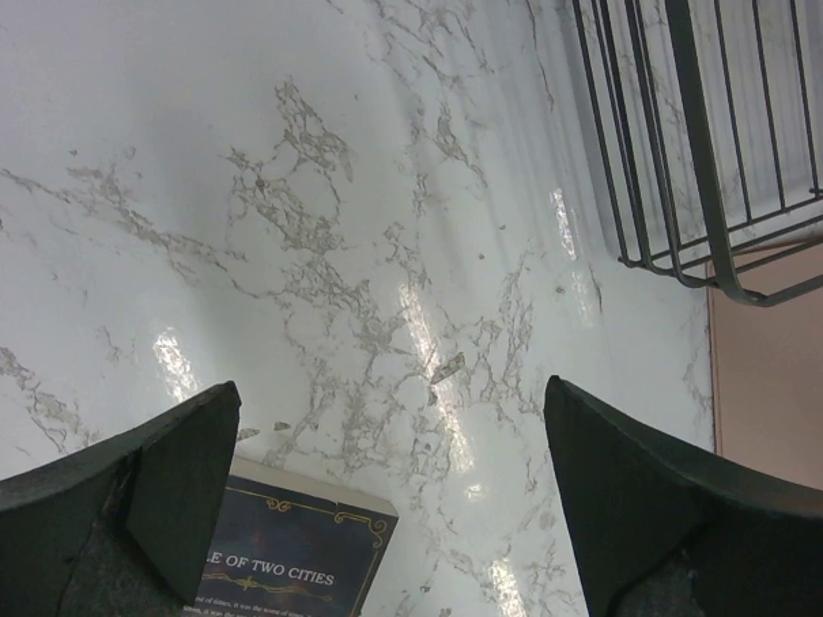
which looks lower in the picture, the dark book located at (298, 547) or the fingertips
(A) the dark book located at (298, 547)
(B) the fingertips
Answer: A
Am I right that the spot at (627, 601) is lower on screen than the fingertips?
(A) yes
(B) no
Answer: A
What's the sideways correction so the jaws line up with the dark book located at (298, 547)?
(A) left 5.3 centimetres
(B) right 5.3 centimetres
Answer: A
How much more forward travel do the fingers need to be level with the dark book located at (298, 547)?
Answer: 1.4 centimetres
